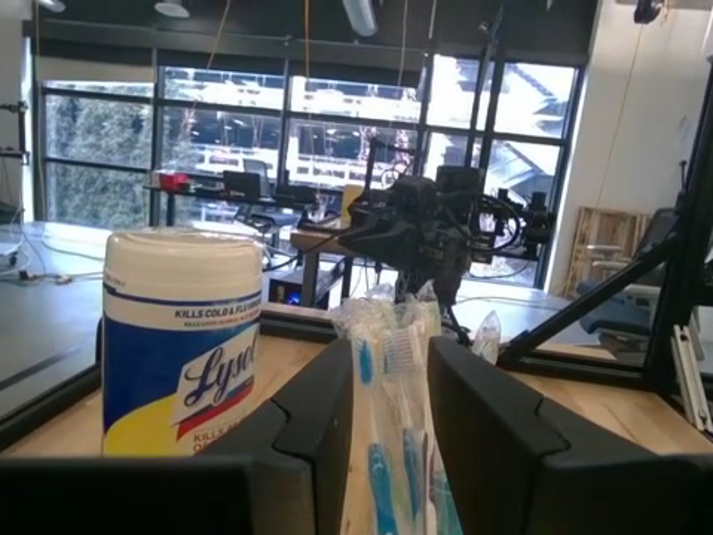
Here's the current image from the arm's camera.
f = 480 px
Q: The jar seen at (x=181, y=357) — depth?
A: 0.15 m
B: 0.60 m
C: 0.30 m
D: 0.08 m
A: C
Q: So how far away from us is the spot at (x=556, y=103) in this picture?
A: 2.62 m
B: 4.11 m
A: B
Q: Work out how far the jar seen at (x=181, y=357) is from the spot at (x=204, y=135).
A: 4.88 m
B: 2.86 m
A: A
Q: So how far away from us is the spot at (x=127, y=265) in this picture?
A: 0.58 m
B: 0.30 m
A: B
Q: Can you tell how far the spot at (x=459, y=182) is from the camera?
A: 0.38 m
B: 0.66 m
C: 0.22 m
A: B
